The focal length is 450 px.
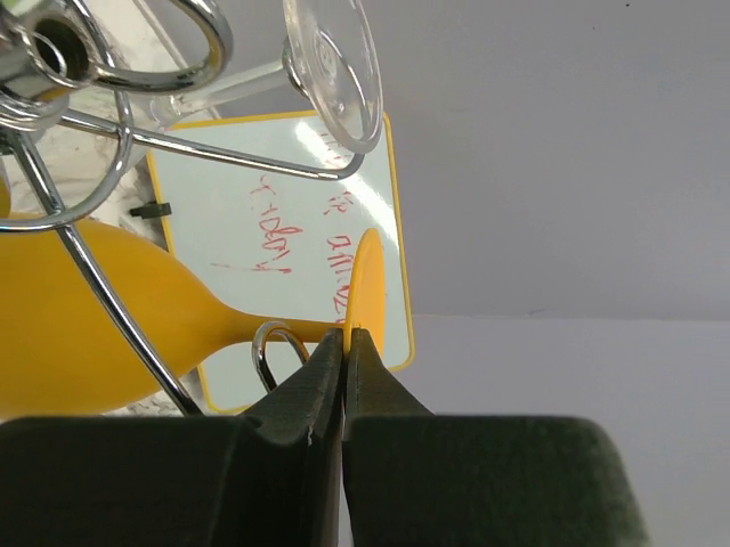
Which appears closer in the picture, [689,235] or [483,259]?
[689,235]

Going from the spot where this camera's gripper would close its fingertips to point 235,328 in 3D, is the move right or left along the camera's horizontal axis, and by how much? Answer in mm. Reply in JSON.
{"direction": "left", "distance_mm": 42}

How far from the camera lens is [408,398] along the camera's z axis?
0.284 feet

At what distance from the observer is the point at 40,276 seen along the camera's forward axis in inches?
5.64

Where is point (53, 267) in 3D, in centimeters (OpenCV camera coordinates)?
(-10.4, -0.4, 14.5)

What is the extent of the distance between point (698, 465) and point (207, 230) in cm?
81.0

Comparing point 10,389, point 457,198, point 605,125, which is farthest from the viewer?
point 457,198

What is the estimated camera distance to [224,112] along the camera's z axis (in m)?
0.600

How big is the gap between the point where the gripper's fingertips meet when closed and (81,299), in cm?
9.0

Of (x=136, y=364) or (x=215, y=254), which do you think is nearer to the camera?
(x=136, y=364)

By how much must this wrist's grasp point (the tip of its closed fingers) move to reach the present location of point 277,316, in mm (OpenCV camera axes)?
(-106, 27, 406)

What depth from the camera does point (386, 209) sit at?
56.8 centimetres

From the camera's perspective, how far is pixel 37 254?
14.4 centimetres

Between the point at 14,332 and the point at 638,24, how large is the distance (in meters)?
0.529

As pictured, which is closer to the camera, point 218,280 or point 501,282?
point 218,280

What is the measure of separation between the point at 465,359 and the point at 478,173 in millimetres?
446

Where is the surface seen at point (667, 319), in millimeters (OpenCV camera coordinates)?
(567, 77, 839)

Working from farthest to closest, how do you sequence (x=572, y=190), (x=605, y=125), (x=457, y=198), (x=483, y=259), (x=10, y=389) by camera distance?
(x=483, y=259) > (x=457, y=198) > (x=572, y=190) > (x=605, y=125) > (x=10, y=389)

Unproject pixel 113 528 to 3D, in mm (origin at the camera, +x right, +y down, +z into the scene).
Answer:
(-17, 16, 29)

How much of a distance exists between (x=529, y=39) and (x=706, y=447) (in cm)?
68.7

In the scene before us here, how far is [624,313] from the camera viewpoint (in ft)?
2.805

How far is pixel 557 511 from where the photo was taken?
3.0 cm

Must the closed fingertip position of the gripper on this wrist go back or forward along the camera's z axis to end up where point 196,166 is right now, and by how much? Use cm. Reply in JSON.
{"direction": "forward", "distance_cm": 34.3}

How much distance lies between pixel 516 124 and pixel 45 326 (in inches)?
20.88

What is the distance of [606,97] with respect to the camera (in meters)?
0.488

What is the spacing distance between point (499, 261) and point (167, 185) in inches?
21.57

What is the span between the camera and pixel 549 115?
52.2 cm
